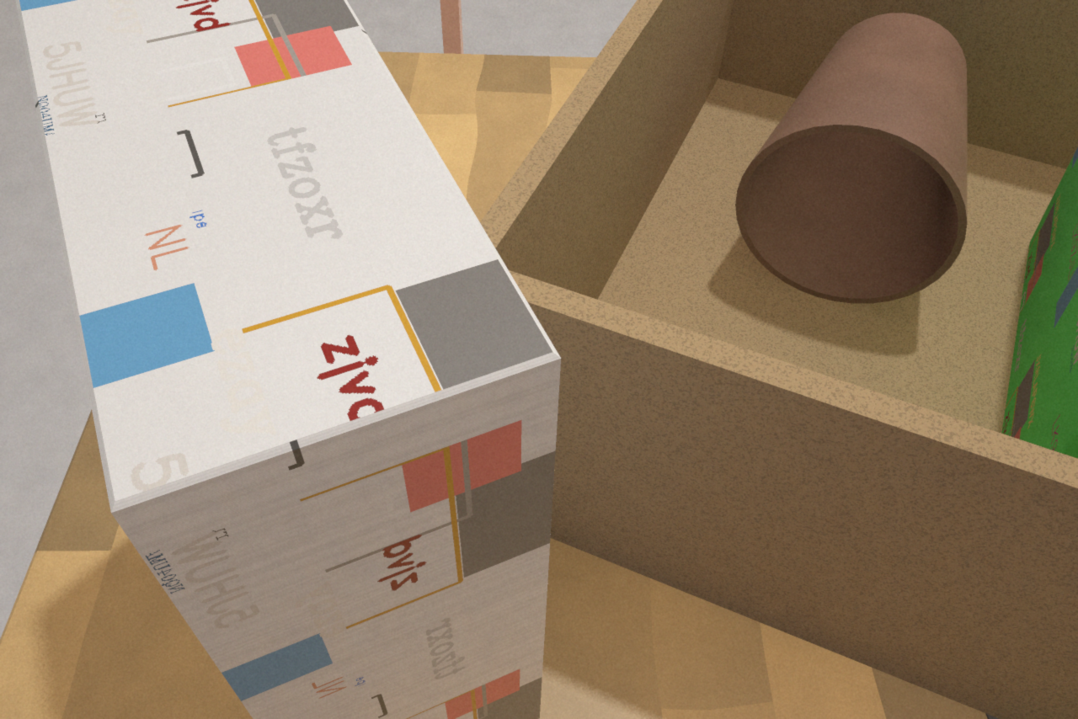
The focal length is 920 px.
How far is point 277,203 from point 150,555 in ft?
0.176

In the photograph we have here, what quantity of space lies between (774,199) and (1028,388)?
131 mm

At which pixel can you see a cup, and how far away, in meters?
[864, 186], 0.430 meters

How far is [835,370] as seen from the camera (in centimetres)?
37.6

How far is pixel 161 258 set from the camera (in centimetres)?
13.0

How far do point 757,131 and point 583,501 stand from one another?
25.7 centimetres

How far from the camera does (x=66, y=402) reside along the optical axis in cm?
138.6

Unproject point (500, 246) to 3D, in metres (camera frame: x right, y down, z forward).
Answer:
(-0.011, -0.031, 0.253)

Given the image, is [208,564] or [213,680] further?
[213,680]

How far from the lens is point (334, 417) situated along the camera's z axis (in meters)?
0.114

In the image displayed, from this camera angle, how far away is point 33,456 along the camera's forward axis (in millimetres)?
1326

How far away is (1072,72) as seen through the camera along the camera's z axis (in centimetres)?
42.5

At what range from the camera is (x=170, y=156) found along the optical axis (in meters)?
0.144

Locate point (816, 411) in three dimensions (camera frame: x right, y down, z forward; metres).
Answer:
(0.067, 0.013, 0.223)

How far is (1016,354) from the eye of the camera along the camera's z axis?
0.377 m

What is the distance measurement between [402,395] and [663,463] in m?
0.161

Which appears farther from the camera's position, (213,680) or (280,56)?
(213,680)
